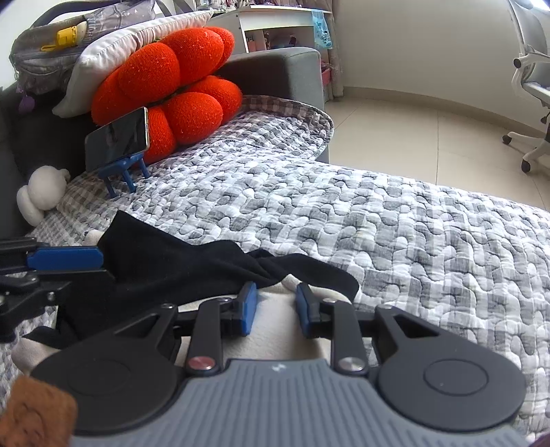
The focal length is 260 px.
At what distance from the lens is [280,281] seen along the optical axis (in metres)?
0.152

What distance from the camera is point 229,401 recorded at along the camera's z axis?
0.044 metres

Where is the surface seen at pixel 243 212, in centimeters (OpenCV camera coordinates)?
(-3.4, -1.6, 26.8)

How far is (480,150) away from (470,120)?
0.525m

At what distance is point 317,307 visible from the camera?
0.327ft

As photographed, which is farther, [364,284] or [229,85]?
[229,85]

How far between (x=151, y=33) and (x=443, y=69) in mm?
1867

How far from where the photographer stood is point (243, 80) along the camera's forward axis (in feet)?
1.862

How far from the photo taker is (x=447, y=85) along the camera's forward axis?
52.83 inches

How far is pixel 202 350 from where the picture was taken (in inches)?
2.43

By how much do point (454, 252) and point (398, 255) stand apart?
0.054 meters

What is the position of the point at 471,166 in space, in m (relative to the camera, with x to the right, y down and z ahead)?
(0.938, -0.295, 0.942)

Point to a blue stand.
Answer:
[124,171]

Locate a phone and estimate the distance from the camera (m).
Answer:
[119, 139], 0.357 m

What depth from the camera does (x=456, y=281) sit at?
6.32 inches

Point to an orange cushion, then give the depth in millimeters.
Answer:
(168, 89), 420 millimeters

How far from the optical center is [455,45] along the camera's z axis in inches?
43.08

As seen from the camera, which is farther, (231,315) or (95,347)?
(231,315)

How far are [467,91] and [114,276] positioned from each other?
2143 mm

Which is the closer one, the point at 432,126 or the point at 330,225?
the point at 330,225
